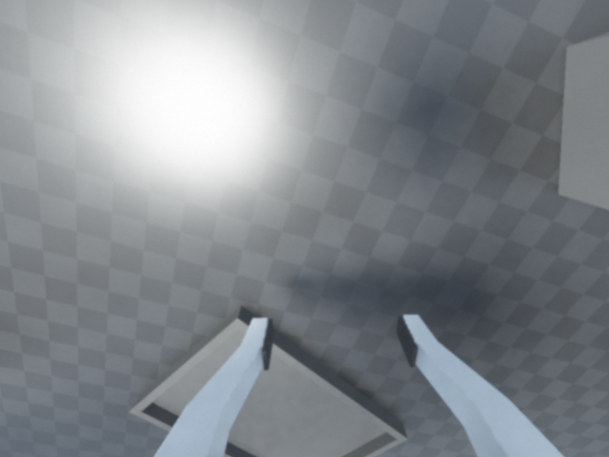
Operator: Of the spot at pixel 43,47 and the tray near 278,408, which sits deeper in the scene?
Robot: the tray near 278,408
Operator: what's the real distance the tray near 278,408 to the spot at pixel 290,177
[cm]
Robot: 18 cm
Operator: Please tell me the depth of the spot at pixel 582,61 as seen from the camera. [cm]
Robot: 11 cm
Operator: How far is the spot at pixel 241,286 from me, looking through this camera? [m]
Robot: 0.16 m
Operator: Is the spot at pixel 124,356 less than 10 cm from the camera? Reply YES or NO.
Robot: NO
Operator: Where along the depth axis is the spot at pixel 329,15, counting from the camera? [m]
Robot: 0.11 m
